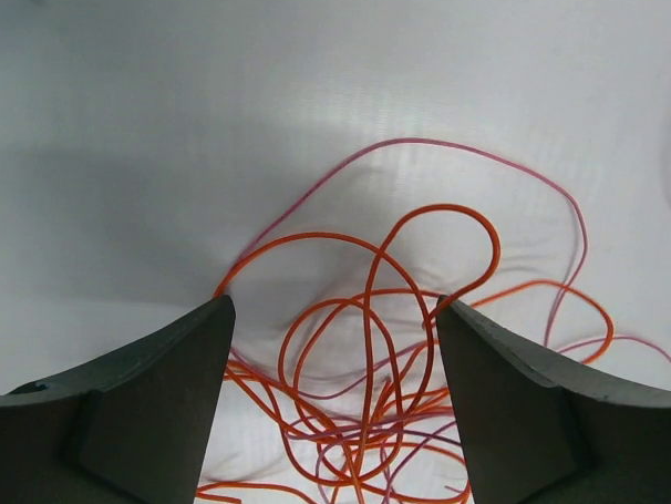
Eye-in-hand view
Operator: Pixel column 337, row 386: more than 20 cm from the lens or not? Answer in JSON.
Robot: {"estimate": false}
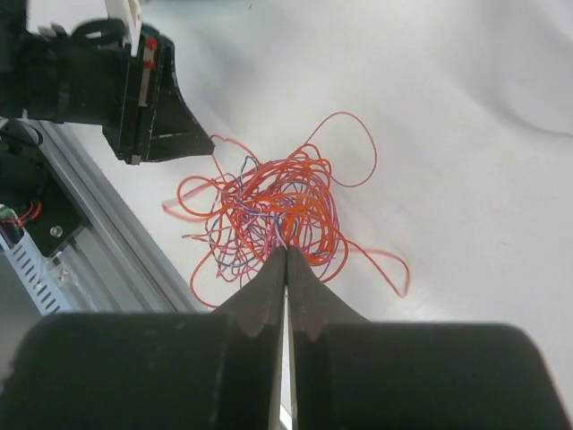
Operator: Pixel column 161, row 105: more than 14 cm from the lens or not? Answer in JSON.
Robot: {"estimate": true}
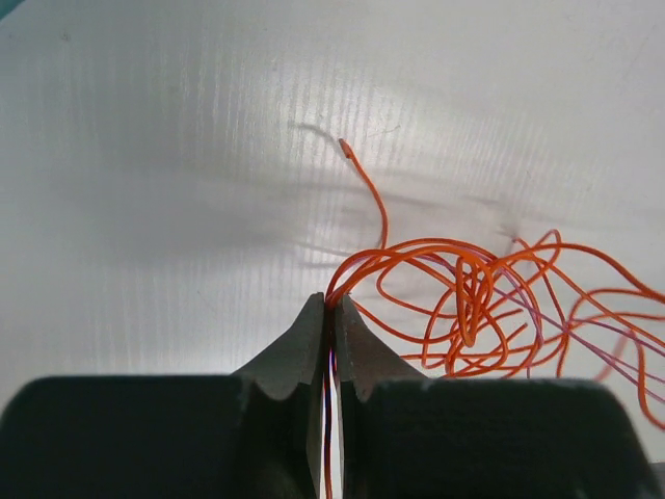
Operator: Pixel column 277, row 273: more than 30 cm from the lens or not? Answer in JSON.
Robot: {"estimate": false}
